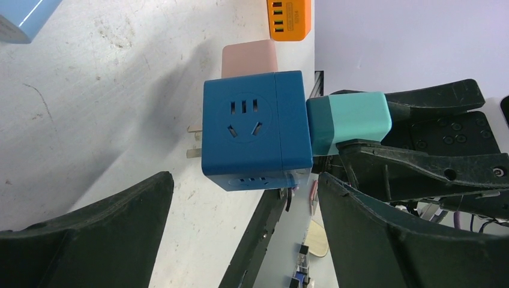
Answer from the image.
1. In the picture, if the blue cube socket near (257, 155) slid a little to the right, would the sideways gap between the blue cube socket and the teal plug widen?
A: no
B: yes
A: no
2. Turn this photo 90° to the right: does the teal plug end up below or above the blue cube socket?
A: above
B: below
B: below
